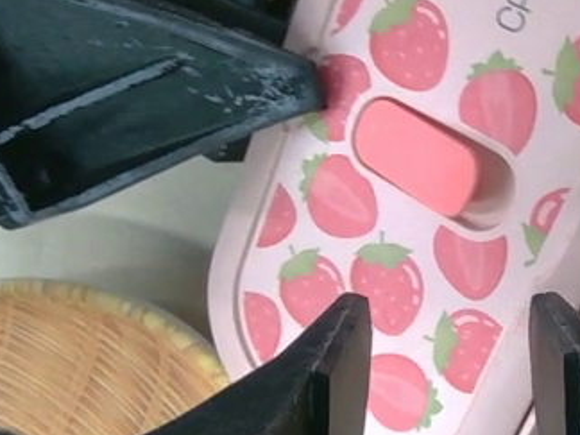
Tell me which of the spot at pixel (x=79, y=129) and the spot at pixel (x=145, y=369) is more distant from the lens.
(a) the spot at pixel (x=79, y=129) (b) the spot at pixel (x=145, y=369)
Answer:
(b) the spot at pixel (x=145, y=369)
Seen from the camera, which is farther off, the spot at pixel (x=478, y=346) or the spot at pixel (x=165, y=410)?
(a) the spot at pixel (x=165, y=410) (b) the spot at pixel (x=478, y=346)
Answer:
(a) the spot at pixel (x=165, y=410)
Let me check the distance from the spot at pixel (x=496, y=144) to the spot at pixel (x=79, y=129).
(a) 31 mm (b) 58 mm (c) 106 mm (d) 194 mm
Answer:
(c) 106 mm
Which is nearer to us in this shot, the spot at pixel (x=77, y=389) or the spot at pixel (x=496, y=144)?
(a) the spot at pixel (x=496, y=144) (b) the spot at pixel (x=77, y=389)
Answer:
(a) the spot at pixel (x=496, y=144)
